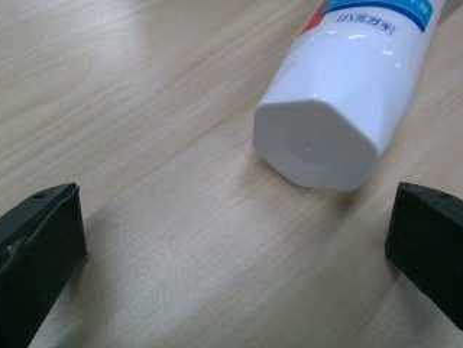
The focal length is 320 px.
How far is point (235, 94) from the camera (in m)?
0.126
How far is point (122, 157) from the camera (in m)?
0.114
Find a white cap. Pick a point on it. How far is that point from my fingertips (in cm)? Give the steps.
Where the fingertips would meet: pixel (230, 195), depth: about 11.4 cm
White cap: pixel (320, 142), depth: about 8.4 cm
Forward = object depth - fingertip depth = 8.4 - 11.4 = -3.0 cm
Right of the fingertips: about 2.1 cm
Down from the fingertips: about -1.6 cm
Total distance = sqrt(forward^2 + right^2 + down^2) = sqrt((-3.0)^2 + 2.1^2 + (-1.6)^2) = 4.0 cm
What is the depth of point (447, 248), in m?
0.067
